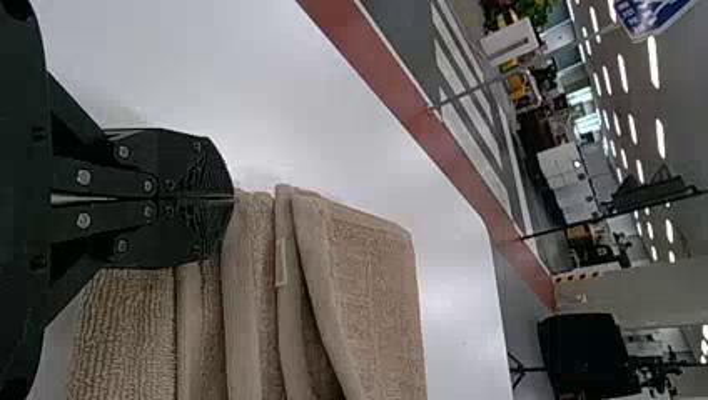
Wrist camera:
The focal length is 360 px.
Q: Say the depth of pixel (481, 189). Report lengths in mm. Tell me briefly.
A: Estimated at 4199 mm.
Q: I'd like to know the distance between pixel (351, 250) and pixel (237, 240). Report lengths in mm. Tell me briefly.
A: Roughly 84 mm in a straight line.
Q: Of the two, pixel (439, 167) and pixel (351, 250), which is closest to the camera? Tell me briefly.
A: Pixel (351, 250), it seems.
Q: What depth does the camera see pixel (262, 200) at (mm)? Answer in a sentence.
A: That's 218 mm.
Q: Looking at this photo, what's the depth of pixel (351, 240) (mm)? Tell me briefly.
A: Maybe 255 mm.
